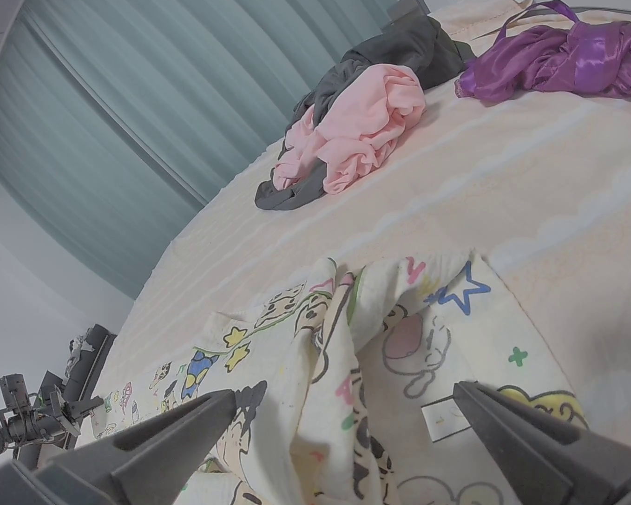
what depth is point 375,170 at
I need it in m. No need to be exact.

0.25 metres

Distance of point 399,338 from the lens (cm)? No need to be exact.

11 centimetres

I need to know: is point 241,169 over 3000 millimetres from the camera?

no

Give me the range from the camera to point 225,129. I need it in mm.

1375 millimetres

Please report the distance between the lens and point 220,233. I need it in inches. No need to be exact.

21 inches

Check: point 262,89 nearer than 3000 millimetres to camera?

yes

